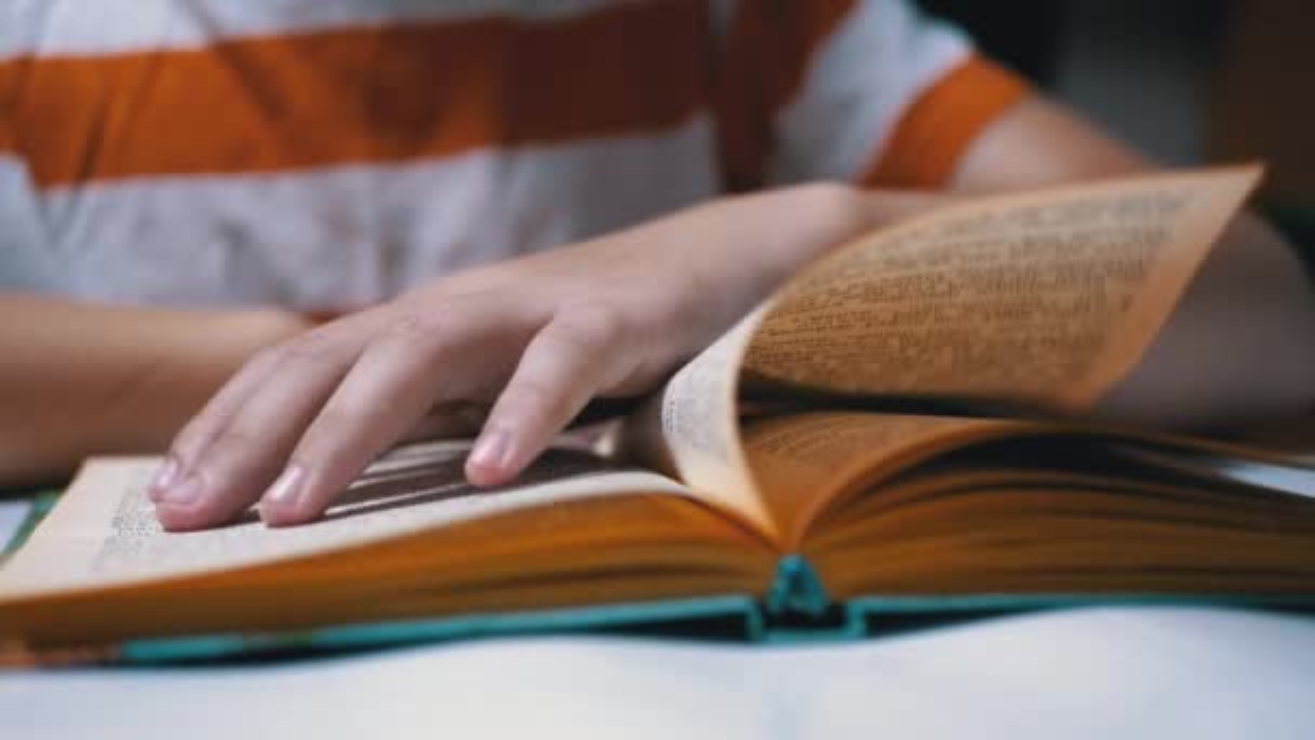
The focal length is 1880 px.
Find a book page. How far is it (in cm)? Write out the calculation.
Pixel: (1002, 295)
Edges: (747, 364), (1253, 182)
Span in the image = √((1253 - 747)² + (364 - 182)²) = 538 px
Actual span ≈ 11.5 cm
Distance = focal length × actual span / span in the image = 1880 × 11.5 / 538 = 40.2 cm
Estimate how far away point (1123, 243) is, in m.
0.402
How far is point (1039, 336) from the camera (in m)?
0.414
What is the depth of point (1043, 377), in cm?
42.7
